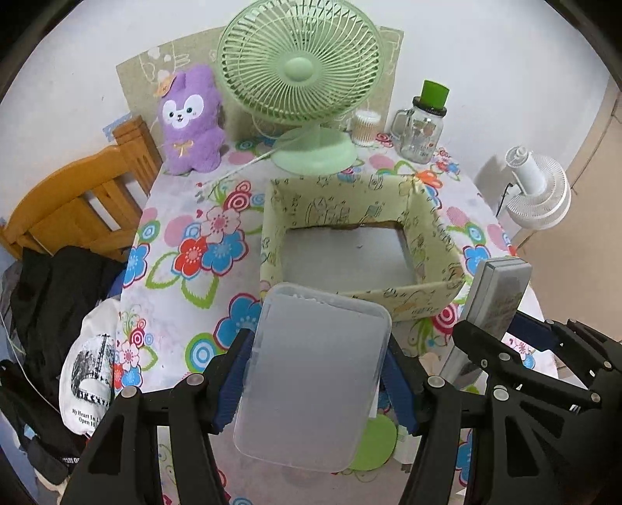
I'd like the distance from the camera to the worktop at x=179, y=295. Approx. 29 centimetres
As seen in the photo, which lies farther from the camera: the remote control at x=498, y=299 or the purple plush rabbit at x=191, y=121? The purple plush rabbit
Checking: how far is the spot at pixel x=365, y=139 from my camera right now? Approx. 45 centimetres
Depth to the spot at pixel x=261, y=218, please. Approx. 36 centimetres
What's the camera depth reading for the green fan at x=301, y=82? Approx. 22 centimetres
